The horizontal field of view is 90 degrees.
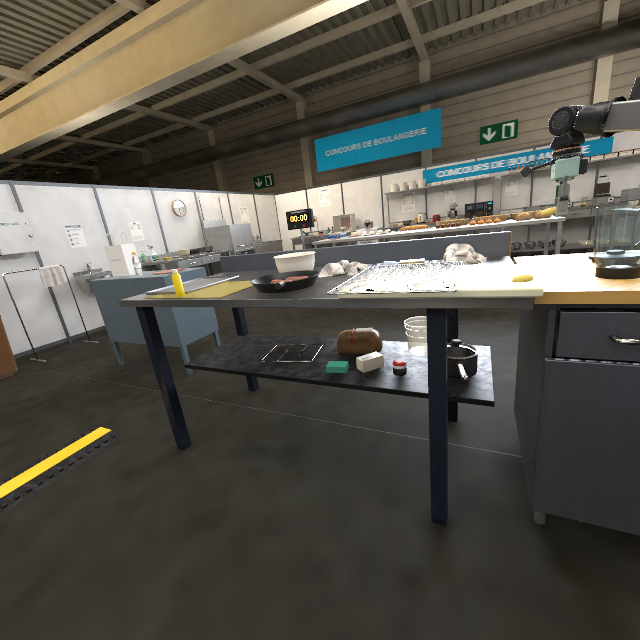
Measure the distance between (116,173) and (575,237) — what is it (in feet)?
66.723

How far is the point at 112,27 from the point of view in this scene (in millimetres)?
7064

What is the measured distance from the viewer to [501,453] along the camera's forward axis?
5.015ft

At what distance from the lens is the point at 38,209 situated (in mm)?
4034

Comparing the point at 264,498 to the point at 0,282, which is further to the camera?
the point at 0,282

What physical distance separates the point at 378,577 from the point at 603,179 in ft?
25.006

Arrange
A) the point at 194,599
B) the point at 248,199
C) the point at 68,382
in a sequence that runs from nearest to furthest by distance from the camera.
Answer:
1. the point at 194,599
2. the point at 68,382
3. the point at 248,199

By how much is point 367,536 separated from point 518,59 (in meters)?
11.790

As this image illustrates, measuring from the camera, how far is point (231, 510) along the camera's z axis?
140.0 cm

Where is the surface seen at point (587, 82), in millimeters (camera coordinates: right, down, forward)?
(7167, -6363, 8491)

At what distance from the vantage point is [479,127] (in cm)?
980.1

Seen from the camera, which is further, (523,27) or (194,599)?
(523,27)

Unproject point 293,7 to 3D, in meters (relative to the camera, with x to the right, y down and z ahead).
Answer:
(-0.429, -5.055, 5.126)

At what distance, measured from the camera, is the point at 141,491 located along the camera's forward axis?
1573 mm

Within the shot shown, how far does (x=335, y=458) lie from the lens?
1631mm

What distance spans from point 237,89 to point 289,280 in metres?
12.387

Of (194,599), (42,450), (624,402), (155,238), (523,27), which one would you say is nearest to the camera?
(624,402)

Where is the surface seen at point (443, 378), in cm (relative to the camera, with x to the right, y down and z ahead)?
(40.3, 19.1, 103.3)

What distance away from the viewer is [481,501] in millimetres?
1295

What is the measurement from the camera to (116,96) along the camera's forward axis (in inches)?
284.71

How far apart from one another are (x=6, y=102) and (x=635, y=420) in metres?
13.834

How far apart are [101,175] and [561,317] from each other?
22.585 metres

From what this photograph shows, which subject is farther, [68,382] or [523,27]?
[523,27]
